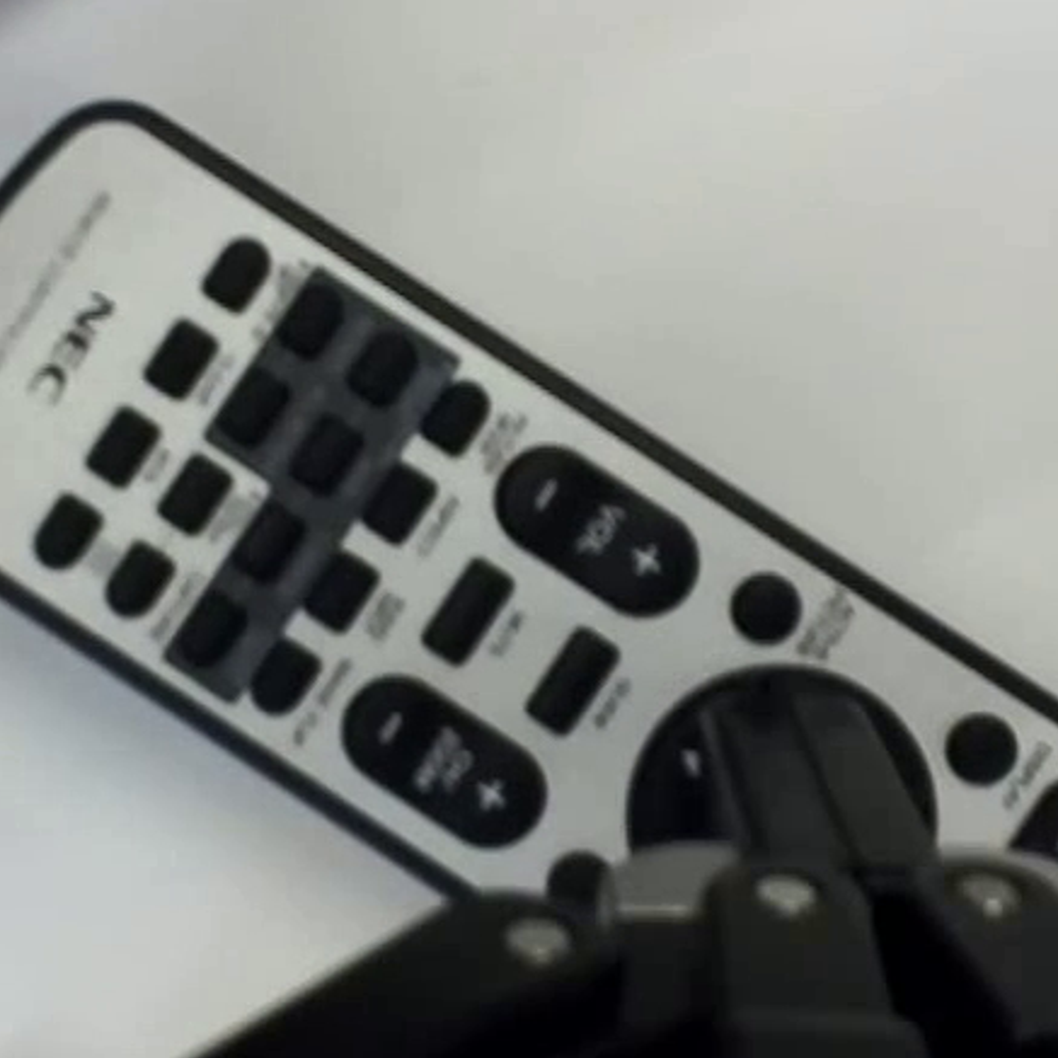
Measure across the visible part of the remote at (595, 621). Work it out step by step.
Physical size ≈ 5.2 cm
Edge pixels: (429, 876), (695, 468)
Apparent size = √((695 − 429)² + (876 − 468)²) = 487 px
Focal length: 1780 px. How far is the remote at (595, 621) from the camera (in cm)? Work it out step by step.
Distance = focal length × physical size / apparent size = 1780 × 5.2 / 487 = 19.0 cm
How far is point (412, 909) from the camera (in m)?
0.195
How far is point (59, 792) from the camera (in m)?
0.198
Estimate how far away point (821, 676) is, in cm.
18.6
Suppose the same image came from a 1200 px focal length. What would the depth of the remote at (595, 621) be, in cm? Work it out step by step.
Distance = focal length × physical size / apparent size = 1200 × 5.2 / 487 = 12.8 cm
